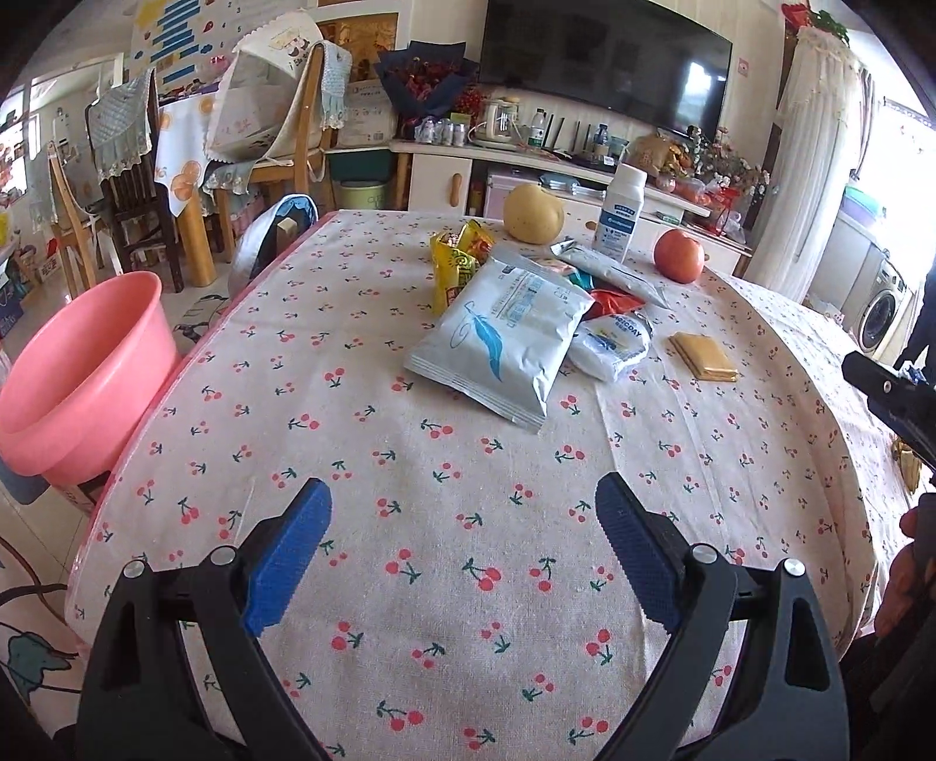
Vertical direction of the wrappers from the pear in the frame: down
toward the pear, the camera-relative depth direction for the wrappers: farther
